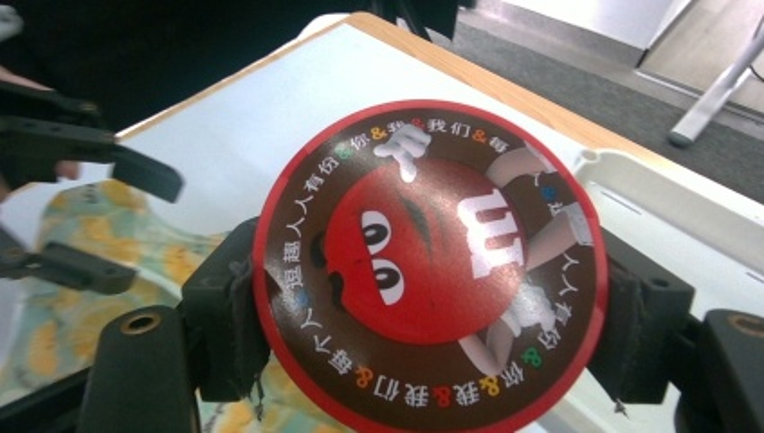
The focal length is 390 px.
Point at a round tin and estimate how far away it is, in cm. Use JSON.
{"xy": [431, 271], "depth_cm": 7.6}
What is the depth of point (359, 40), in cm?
51.2
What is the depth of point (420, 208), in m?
0.08
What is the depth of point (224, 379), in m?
0.07
